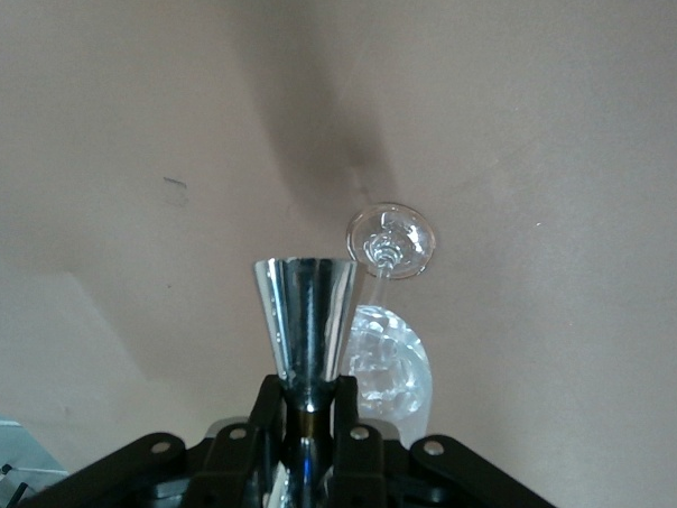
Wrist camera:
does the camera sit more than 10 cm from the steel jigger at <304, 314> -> Yep.
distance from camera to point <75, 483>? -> Depth: 9.6 cm.
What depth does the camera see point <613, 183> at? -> 28.1 cm or so.
